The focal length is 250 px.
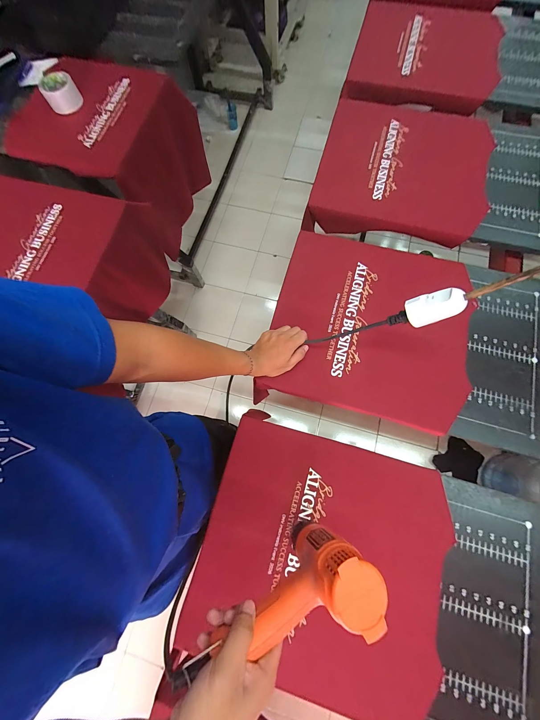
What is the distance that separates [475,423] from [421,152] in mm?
730

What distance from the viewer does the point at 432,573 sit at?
446 millimetres

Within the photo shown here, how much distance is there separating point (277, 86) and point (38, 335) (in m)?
2.836

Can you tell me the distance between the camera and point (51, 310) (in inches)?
9.03

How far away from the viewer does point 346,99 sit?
2.465 ft

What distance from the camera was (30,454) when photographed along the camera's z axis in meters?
0.187

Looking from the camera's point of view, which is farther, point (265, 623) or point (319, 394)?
point (319, 394)

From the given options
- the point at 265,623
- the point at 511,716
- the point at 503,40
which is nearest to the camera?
the point at 265,623

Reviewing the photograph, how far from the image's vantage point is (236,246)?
178.1 cm

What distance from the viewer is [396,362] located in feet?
1.769

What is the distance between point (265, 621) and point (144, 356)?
12.56 inches

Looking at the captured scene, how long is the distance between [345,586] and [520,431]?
0.492m

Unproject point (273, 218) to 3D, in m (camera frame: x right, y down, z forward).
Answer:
(0.024, -1.032, 1.813)

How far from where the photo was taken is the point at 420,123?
728mm

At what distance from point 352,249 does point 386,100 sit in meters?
0.535

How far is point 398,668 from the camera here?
1.387ft

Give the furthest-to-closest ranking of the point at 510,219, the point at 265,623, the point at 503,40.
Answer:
the point at 503,40 > the point at 510,219 > the point at 265,623

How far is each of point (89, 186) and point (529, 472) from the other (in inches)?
81.94

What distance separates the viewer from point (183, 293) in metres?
1.659

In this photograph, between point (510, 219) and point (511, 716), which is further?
point (510, 219)

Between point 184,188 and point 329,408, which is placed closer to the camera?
point 184,188

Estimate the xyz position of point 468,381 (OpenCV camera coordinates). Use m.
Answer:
(0.418, 0.045, 0.523)

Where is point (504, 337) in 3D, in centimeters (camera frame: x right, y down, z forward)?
(51.3, -5.0, 54.5)
